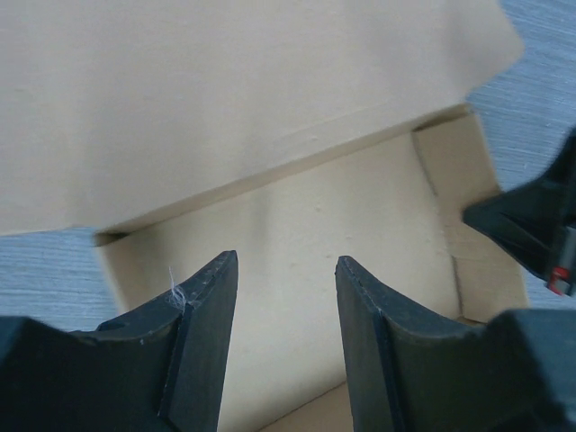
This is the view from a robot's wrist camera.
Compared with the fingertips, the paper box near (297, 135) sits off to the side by 0.009 m right.
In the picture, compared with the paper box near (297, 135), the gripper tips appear lower.
